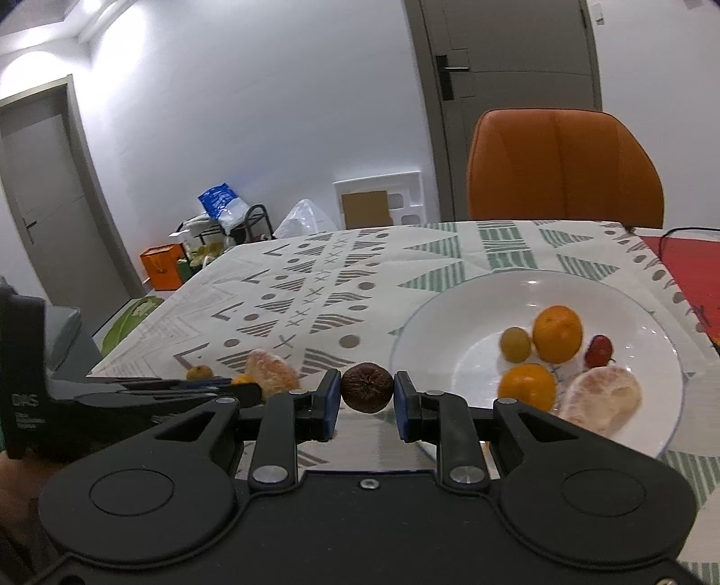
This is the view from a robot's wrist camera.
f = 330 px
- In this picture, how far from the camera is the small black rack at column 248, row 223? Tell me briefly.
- Roughly 1754 mm from the viewpoint.
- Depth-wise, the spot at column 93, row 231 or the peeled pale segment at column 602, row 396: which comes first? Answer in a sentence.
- The closer one is the peeled pale segment at column 602, row 396.
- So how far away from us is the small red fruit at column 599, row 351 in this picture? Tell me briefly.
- About 199 mm from the camera.
